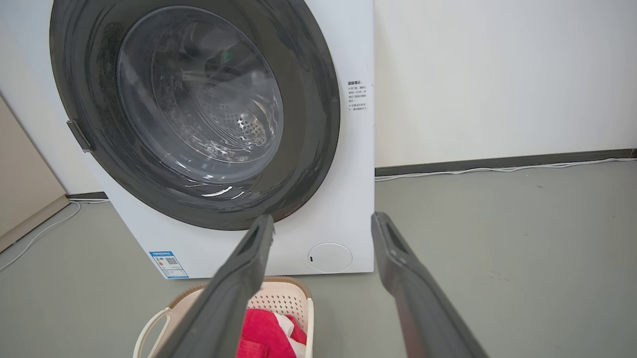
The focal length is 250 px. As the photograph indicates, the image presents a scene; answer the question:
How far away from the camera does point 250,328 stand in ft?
1.552

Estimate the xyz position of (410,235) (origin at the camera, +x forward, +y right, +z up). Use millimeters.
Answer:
(707, 273, -165)

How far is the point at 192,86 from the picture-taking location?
42.9 cm

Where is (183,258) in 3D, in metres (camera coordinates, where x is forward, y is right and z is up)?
(0.626, -0.351, -0.207)

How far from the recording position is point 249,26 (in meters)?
0.322

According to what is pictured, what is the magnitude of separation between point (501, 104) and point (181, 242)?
1.078 metres

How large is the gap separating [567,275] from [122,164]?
98.5cm

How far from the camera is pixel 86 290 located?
0.718 meters

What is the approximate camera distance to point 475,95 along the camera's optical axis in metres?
0.804

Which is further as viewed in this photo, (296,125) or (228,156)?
(228,156)

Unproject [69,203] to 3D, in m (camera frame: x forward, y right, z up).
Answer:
(1.223, -1.312, -0.122)

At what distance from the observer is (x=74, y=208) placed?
3.909ft

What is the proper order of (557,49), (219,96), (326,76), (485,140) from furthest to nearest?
(485,140) → (557,49) → (219,96) → (326,76)

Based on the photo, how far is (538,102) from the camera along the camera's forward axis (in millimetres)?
794

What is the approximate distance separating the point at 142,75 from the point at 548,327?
89.1 cm

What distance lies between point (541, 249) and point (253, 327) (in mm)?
716

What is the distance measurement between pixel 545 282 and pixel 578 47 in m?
0.720

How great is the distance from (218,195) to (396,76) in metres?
0.672

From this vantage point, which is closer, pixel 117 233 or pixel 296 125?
pixel 296 125

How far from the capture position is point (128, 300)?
666mm

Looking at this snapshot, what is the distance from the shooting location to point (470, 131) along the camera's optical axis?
879mm

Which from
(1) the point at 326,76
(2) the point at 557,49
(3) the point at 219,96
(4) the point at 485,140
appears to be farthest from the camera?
(4) the point at 485,140

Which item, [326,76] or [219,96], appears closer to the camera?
[326,76]
